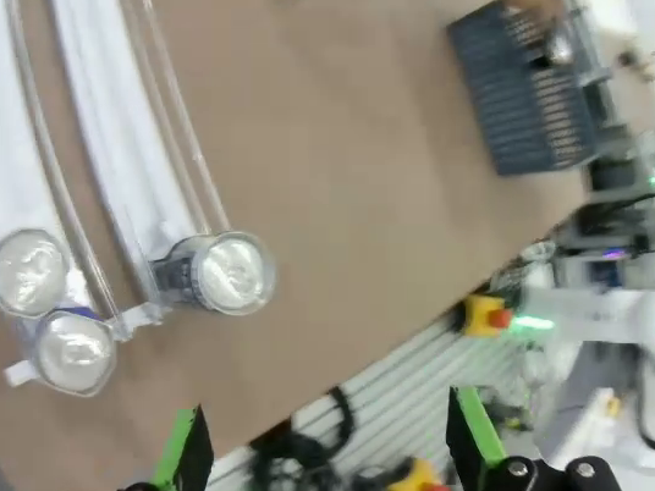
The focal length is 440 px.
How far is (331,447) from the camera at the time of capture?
0.636m

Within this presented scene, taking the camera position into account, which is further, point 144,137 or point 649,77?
point 649,77

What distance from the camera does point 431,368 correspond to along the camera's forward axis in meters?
0.787

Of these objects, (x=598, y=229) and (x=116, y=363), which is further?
(x=598, y=229)

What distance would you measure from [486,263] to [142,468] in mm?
568

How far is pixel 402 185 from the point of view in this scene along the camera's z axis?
22.79 inches

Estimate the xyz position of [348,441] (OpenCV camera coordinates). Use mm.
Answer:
(35, 309, 651)

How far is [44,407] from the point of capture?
31.5cm

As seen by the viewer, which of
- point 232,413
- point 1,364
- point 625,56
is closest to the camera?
point 1,364

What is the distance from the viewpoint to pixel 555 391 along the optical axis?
1.058 metres

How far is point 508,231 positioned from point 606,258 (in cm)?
233.2

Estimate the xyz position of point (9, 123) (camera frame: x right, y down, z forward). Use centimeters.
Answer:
(-27.8, -11.4, 30.9)

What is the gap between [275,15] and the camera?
1.586 feet

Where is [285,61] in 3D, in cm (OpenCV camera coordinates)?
(-4.8, -21.6, 48.7)

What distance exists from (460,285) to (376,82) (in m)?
0.313

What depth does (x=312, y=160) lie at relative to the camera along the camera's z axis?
1.633 feet

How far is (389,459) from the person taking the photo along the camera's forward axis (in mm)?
716

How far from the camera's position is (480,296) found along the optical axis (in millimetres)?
808

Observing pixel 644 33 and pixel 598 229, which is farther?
pixel 644 33

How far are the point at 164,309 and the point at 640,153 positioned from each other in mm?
2437

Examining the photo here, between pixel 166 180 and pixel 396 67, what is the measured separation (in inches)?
14.63

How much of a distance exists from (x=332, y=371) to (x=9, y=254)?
1.218 ft

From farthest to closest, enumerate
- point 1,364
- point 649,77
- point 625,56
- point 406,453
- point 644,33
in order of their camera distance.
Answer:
point 644,33 > point 649,77 > point 625,56 > point 406,453 > point 1,364
